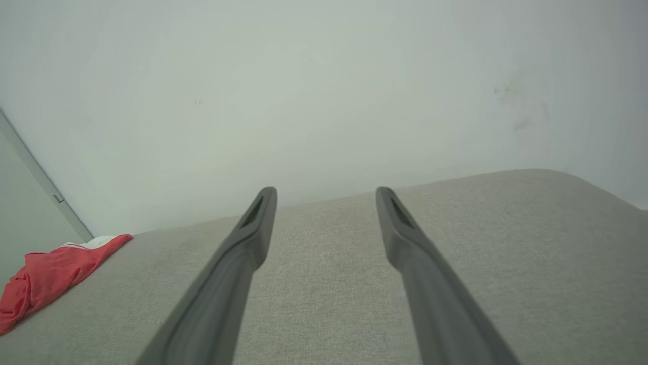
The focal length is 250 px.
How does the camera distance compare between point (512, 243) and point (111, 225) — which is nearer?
point (512, 243)

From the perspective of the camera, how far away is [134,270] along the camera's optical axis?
428 millimetres

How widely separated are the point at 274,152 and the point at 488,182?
479 millimetres

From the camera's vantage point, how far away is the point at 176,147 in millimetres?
675

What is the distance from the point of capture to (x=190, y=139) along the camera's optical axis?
661 millimetres

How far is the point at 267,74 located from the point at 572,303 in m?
0.621

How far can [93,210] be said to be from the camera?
2.653 ft

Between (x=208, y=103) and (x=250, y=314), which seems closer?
(x=250, y=314)

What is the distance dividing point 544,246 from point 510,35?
1.490 ft

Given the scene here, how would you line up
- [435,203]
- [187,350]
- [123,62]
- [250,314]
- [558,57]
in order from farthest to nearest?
[123,62], [558,57], [435,203], [250,314], [187,350]

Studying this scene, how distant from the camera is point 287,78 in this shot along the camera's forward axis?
57.2 centimetres

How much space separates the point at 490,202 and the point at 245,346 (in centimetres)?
37.7

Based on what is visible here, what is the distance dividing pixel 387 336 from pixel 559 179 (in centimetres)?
39.2

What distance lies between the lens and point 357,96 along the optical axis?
0.571m

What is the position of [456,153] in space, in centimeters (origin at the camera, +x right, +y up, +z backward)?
(32.4, 6.8, -60.0)

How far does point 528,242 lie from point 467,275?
92 millimetres

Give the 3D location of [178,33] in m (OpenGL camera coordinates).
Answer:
(-0.336, 0.340, -0.555)

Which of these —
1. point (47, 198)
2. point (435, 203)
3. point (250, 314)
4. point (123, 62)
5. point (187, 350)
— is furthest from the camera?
point (47, 198)

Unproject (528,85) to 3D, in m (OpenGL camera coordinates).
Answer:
(0.449, 0.210, -0.525)

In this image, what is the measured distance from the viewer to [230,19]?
0.533 meters

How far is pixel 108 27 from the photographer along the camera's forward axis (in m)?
0.565

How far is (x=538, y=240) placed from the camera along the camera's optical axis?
281 mm

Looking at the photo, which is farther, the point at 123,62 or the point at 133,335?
the point at 123,62
